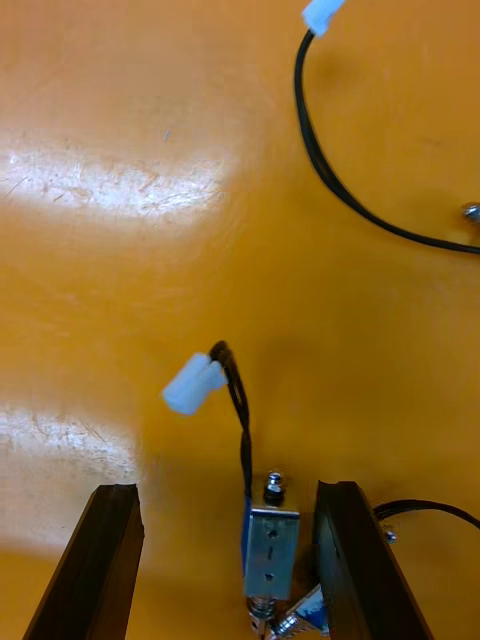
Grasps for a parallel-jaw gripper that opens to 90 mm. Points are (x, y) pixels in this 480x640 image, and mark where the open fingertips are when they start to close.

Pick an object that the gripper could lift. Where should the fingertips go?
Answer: [[204, 516], [328, 522]]

